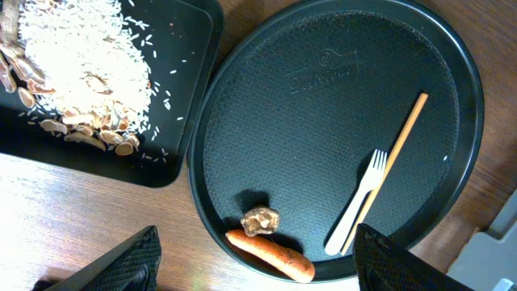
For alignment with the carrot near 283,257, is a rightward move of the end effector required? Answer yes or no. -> yes
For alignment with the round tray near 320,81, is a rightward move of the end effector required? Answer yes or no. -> yes
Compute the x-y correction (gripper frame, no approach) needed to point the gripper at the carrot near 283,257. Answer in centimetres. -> It's 3.1 cm right and 20.1 cm down in the gripper's frame.
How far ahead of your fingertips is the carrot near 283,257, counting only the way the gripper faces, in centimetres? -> Around 16.6 cm forward.
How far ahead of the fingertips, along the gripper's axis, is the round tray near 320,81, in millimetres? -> Around 223 mm forward.
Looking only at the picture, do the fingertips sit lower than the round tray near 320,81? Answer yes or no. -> Yes.
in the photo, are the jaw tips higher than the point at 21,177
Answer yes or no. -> No.
